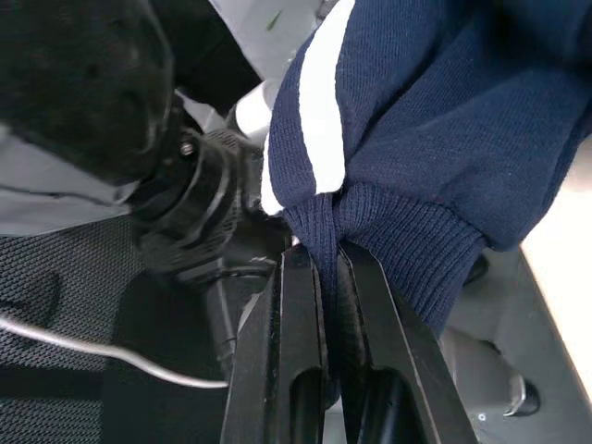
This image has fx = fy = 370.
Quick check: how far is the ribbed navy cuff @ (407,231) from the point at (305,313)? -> about 42 mm
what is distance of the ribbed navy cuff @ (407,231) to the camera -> about 96 mm
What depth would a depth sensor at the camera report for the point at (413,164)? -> about 94 mm
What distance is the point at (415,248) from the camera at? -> about 96 mm
